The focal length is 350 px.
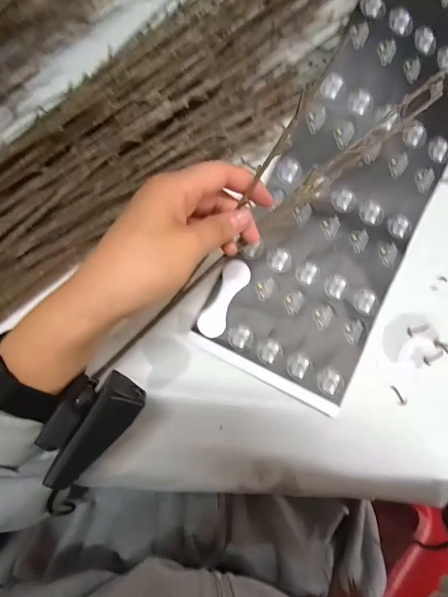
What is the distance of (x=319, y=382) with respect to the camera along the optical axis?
1.024ft

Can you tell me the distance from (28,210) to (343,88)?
0.990 feet

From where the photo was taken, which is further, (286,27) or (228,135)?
(286,27)

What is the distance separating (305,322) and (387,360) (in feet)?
0.261

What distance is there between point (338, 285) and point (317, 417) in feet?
0.391

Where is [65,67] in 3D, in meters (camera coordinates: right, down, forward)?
(-0.167, -0.243, 0.372)

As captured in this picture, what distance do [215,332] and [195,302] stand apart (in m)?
0.033

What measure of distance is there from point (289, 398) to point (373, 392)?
74mm

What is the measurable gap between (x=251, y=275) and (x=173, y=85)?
0.592 ft

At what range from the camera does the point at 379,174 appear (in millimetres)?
331

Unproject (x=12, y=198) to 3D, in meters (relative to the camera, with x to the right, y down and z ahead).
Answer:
(-0.184, -0.087, 0.307)

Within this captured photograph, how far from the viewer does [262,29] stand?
350 millimetres

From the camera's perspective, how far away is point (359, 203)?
0.335 metres

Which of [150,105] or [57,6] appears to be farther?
[57,6]

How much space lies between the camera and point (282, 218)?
0.334 m

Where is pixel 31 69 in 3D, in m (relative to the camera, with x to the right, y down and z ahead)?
(-0.195, -0.232, 0.358)

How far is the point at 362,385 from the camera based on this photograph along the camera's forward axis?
0.313 meters

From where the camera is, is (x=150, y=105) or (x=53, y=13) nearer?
(x=150, y=105)

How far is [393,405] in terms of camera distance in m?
0.311

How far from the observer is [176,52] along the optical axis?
11.98 inches

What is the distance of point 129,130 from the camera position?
1.021 ft
